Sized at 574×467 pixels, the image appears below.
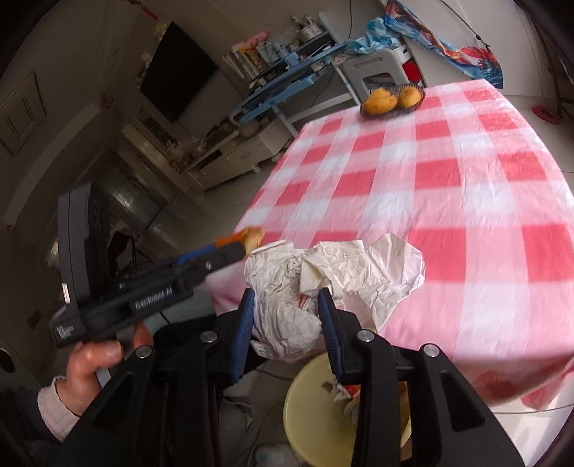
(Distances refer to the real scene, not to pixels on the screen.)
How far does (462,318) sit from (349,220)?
0.160 m

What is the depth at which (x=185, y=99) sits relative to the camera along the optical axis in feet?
5.938

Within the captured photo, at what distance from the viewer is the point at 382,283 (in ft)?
0.412

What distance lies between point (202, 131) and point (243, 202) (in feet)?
4.288

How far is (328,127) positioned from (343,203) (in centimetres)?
28.3

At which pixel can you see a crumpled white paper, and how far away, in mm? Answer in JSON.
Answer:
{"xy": [337, 272], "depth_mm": 128}

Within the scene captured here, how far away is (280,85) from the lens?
3.208ft

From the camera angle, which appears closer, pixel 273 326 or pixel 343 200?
pixel 273 326

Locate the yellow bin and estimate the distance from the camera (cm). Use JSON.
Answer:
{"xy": [308, 423], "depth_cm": 30.4}

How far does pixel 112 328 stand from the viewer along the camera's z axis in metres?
0.092

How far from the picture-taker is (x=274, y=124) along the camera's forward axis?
152.9 cm

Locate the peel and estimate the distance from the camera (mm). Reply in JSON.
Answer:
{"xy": [248, 236], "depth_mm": 192}

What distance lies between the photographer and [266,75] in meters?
1.277

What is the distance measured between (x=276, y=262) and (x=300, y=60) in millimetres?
1245

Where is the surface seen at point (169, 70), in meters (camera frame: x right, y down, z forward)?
(-1.184, -1.720, 1.474)

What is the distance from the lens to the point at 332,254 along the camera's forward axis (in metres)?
0.137

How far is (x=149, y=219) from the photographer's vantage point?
13.658 ft

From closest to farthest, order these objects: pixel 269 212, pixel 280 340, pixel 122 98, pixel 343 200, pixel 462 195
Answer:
pixel 280 340, pixel 462 195, pixel 343 200, pixel 269 212, pixel 122 98

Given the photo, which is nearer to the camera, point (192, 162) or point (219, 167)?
point (219, 167)

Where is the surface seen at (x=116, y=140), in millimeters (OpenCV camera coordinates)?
(-3206, -1882, 2887)
